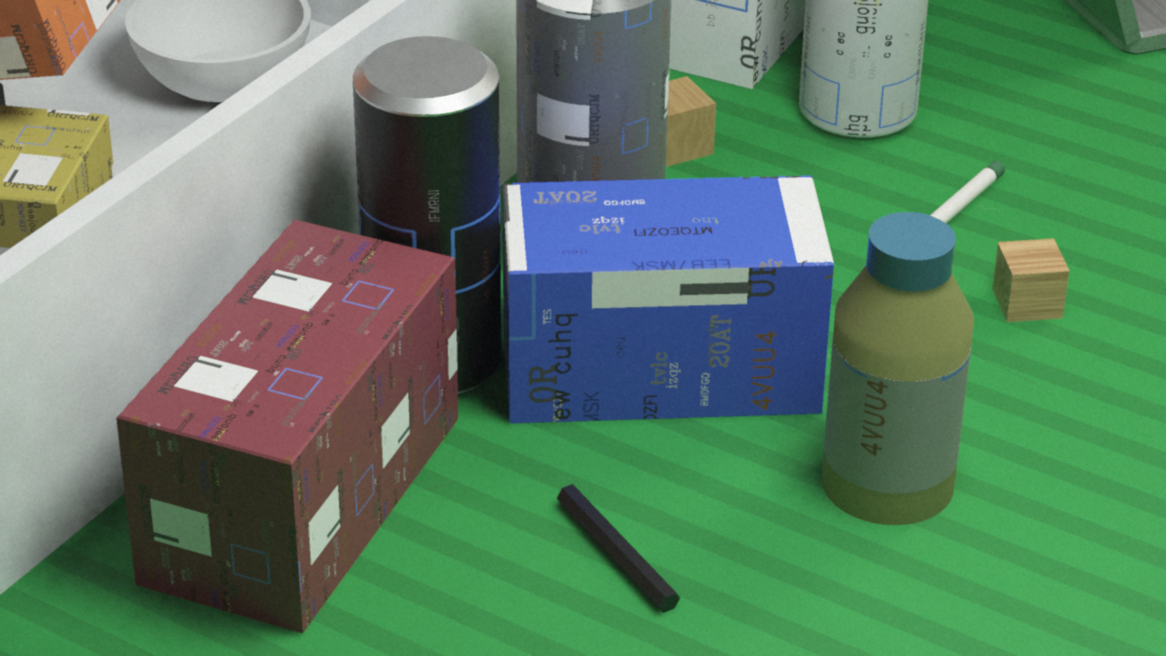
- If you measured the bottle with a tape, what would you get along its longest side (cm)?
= 11.7
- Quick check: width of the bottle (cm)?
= 4.8
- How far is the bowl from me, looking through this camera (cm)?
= 122.5
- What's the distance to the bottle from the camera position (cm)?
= 92.5
